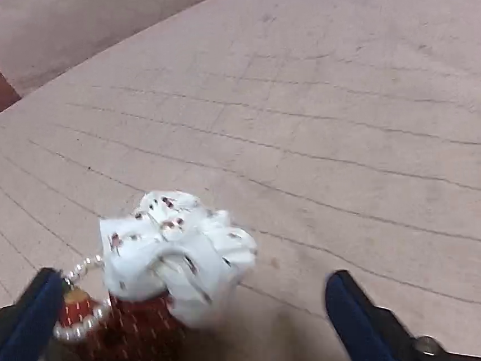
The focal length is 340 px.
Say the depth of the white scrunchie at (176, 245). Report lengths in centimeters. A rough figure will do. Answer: 15 cm
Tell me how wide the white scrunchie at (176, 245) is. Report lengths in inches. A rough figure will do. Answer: 2 in
